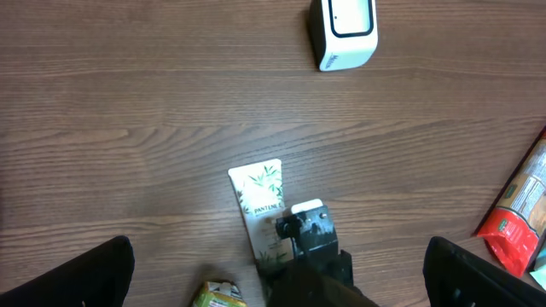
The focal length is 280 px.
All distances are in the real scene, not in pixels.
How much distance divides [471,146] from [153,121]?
1.765ft

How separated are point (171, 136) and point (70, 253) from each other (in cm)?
19.2

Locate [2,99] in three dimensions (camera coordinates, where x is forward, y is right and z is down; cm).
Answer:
(36.1, -35.7, -7.2)

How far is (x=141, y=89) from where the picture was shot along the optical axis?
0.399 metres

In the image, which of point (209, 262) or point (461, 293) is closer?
point (461, 293)

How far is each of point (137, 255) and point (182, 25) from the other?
13.49 inches

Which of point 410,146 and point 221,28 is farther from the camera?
point 410,146

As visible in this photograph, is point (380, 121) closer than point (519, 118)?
Yes

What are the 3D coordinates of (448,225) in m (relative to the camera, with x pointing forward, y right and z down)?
(0.456, 0.288, 0.119)

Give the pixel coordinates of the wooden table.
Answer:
[192,200]

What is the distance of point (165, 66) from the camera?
41.2 cm

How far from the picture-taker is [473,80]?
1.728 feet

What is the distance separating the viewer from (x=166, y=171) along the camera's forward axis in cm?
38.4

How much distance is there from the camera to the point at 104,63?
395 millimetres

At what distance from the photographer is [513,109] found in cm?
53.3

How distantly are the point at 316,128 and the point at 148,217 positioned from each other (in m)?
0.277

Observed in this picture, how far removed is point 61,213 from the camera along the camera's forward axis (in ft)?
1.147

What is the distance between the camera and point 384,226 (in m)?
0.433
